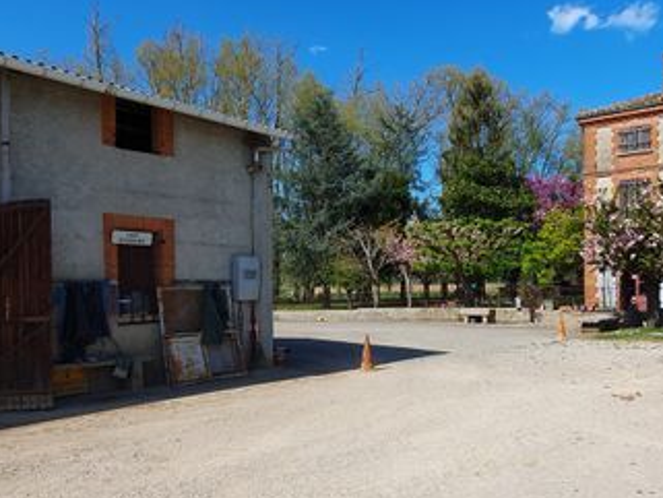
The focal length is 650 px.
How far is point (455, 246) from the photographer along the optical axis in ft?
108

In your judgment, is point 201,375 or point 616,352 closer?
point 201,375

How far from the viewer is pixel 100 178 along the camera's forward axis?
11.1 m

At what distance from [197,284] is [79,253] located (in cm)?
246

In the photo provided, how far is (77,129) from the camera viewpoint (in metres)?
10.9

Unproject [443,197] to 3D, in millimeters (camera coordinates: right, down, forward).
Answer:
(6040, -2689, 36018)

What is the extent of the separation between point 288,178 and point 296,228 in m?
2.75

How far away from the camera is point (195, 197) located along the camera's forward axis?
1271 centimetres

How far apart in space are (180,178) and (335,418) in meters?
6.13

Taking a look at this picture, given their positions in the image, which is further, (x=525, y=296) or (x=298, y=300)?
(x=298, y=300)

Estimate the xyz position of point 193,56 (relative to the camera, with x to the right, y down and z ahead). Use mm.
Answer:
(-7538, -10253, 36586)

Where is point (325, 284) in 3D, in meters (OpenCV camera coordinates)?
(-0.38, 2.05, 36.23)

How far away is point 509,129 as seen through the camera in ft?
139

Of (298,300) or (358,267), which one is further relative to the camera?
(298,300)

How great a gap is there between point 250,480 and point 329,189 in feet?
95.8

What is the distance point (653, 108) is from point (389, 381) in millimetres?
24630

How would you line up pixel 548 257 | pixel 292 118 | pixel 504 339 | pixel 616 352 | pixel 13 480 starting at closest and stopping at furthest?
1. pixel 13 480
2. pixel 616 352
3. pixel 504 339
4. pixel 548 257
5. pixel 292 118

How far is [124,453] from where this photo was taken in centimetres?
663

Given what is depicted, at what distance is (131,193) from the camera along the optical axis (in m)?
11.6

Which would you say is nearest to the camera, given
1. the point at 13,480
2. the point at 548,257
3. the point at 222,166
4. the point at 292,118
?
the point at 13,480

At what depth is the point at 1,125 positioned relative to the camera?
9761mm

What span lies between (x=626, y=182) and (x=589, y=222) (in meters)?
9.02

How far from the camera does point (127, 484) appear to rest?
5551mm
